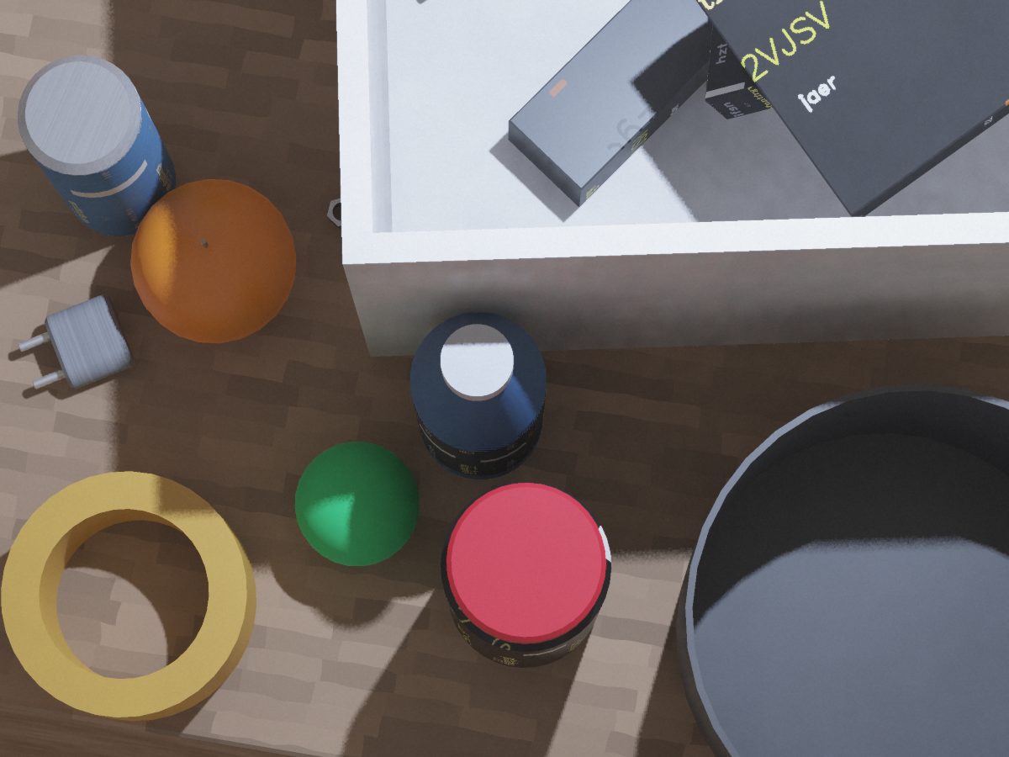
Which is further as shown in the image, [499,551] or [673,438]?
[673,438]

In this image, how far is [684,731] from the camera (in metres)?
1.269

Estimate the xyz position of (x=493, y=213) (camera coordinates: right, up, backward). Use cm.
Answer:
(-0.5, 7.8, -130.5)

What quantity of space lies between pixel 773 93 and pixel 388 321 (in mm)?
195

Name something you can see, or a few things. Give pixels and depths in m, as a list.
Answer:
- can (95,142): 1.176 m

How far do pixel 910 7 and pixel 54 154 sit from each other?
36.7 cm

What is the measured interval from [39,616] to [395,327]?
205 millimetres

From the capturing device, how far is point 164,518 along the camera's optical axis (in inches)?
48.69

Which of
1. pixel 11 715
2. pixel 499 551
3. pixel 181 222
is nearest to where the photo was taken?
pixel 499 551

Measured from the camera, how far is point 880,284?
3.805 ft

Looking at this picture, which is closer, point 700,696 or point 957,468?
point 700,696

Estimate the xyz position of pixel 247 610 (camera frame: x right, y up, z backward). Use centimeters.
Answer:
(-11.6, -10.4, -124.1)

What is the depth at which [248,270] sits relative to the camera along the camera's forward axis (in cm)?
123.8

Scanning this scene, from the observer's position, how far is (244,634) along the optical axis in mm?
1249

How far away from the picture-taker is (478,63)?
1.316 meters

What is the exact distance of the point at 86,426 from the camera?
50.86 inches

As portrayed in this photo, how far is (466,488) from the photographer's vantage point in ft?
4.223

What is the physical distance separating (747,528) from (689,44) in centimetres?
22.6
